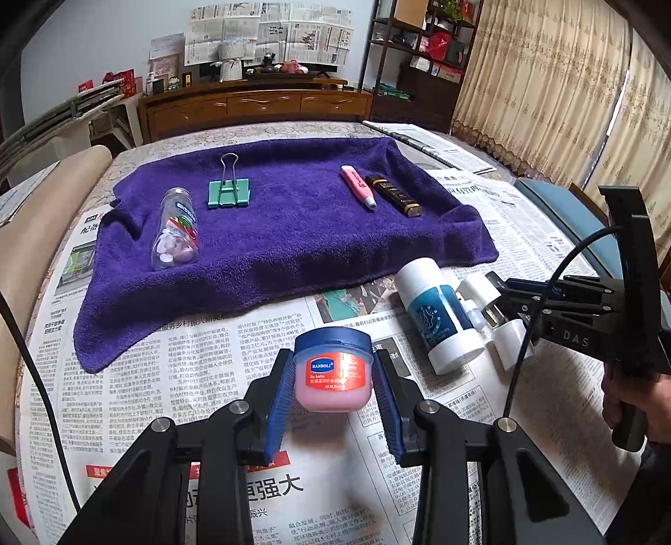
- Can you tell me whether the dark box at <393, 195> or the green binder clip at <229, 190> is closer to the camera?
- The green binder clip.
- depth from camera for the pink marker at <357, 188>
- 27.3 centimeters.
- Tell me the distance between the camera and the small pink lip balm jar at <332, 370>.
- 10.1 centimeters.
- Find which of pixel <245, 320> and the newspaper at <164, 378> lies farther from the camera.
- Pixel <245, 320>.
